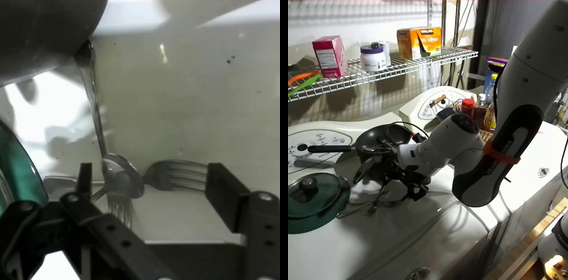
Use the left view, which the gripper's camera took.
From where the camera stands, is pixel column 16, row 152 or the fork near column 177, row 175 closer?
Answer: The nearer one is the fork near column 177, row 175.
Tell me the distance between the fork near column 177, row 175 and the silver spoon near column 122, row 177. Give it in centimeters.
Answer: Close to 4.5 cm.
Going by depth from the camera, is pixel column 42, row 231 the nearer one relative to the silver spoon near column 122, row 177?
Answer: yes
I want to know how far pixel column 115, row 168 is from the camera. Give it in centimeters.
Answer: That's 23.0 cm.
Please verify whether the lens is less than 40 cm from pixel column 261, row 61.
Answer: yes
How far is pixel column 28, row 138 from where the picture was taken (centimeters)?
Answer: Around 27.5 cm.
